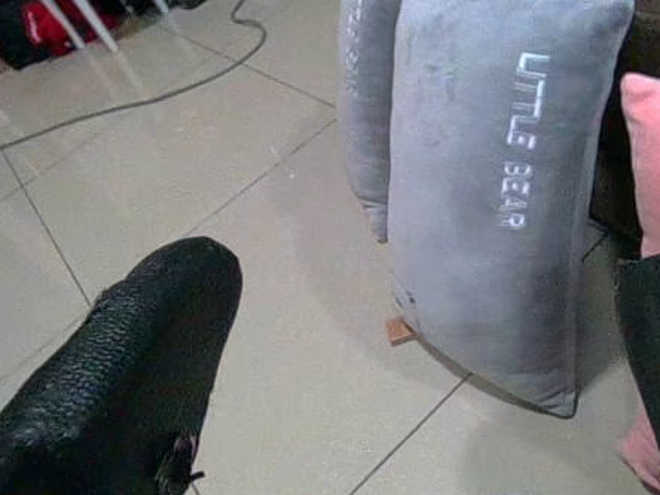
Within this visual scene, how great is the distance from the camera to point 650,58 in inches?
17.95

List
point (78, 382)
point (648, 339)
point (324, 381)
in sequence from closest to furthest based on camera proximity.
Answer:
1. point (78, 382)
2. point (648, 339)
3. point (324, 381)

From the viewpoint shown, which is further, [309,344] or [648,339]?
[309,344]

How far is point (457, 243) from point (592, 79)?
19.4cm

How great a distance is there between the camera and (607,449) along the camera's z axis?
0.604 meters

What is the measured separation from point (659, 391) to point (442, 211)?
48.8cm

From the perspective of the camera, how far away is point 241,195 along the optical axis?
1.101 metres

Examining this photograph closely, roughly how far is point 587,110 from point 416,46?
173 millimetres

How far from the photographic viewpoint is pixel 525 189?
1.650 feet

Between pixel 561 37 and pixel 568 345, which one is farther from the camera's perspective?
pixel 568 345

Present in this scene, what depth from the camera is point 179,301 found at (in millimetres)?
80

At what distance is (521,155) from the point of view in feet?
1.615

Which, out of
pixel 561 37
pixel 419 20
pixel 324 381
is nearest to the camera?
pixel 561 37

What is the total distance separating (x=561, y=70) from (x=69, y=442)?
464 millimetres

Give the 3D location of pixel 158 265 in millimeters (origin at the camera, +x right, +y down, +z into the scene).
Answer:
(-24, 2, 88)

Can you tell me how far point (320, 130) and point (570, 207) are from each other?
71.1 cm

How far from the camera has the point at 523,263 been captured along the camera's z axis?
0.536m

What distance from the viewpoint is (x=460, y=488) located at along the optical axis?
64.0 centimetres

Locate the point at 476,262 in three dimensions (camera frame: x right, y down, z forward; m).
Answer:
(0.138, 0.014, 0.566)

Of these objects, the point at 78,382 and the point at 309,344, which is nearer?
the point at 78,382

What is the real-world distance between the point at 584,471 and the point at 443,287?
23.2cm

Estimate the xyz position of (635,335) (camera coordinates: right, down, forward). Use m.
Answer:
(0.050, 0.014, 0.096)

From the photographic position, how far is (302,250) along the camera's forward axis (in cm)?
94.8
